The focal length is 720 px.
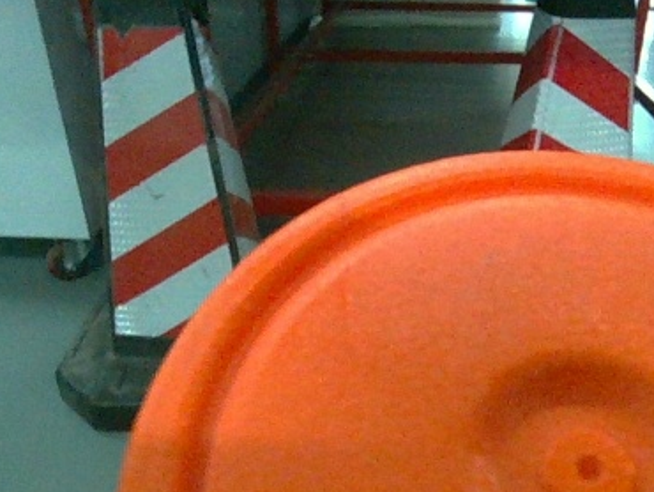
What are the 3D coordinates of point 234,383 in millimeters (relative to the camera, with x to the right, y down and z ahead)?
(-11, 16, 83)

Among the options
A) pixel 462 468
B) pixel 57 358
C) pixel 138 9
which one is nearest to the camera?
pixel 462 468

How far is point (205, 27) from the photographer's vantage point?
91.7 cm

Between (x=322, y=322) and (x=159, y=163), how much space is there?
2.825 ft

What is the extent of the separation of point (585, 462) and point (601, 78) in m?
0.89

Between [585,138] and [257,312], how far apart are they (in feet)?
2.91

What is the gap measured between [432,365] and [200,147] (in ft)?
2.81

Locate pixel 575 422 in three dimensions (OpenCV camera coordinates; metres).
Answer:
(0.027, 0.019, 0.073)

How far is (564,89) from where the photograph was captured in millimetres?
877

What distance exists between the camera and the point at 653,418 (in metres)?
0.07

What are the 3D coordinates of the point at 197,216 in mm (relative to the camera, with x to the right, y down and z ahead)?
(-164, -36, 935)

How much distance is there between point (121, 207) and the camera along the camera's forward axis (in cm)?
93.2

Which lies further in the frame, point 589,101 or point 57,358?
point 57,358

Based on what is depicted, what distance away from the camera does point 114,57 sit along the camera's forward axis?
0.88 metres

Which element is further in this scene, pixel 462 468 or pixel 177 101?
pixel 177 101

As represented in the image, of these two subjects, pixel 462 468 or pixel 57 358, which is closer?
pixel 462 468

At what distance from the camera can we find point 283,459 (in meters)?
0.08

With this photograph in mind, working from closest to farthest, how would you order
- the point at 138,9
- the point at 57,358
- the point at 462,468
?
the point at 462,468
the point at 138,9
the point at 57,358

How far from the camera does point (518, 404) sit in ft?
0.25

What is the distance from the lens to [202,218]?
0.94 metres

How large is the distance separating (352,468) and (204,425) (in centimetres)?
1.8

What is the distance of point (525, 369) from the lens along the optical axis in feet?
0.25

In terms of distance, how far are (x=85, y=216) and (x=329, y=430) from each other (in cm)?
129.0
